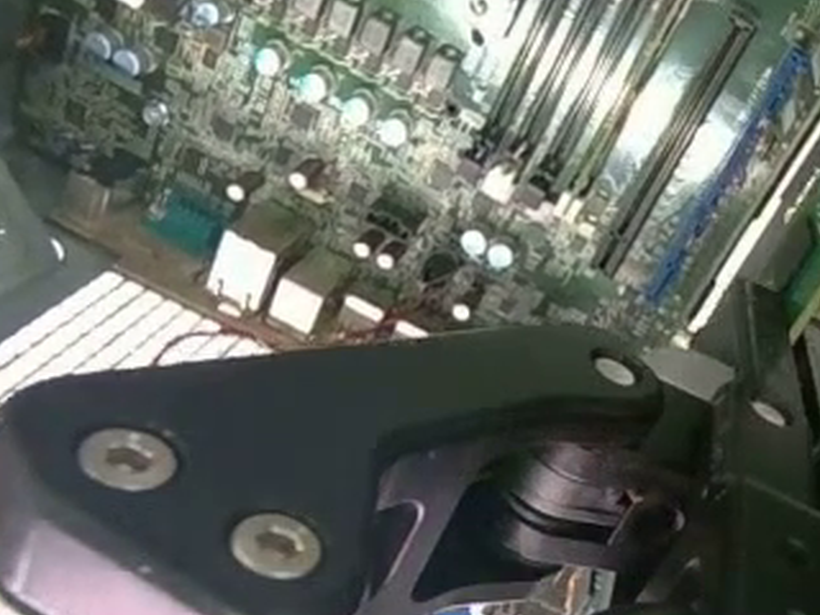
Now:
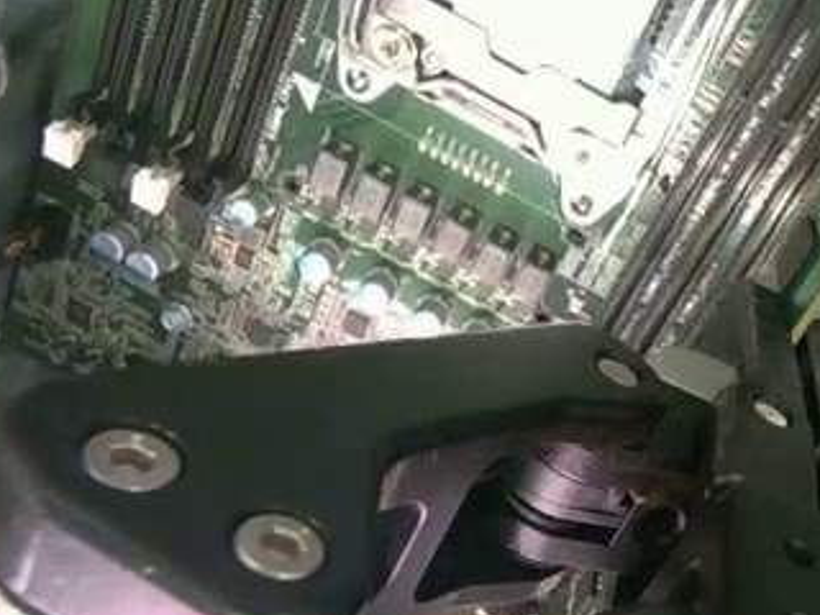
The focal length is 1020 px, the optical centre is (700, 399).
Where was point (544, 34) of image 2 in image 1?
out of view
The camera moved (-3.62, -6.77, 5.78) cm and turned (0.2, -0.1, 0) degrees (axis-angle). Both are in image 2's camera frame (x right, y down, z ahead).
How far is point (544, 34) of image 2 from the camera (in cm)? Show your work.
In image 1: out of view, so can't triangulate
Estimated depth ≈ 21.0 cm
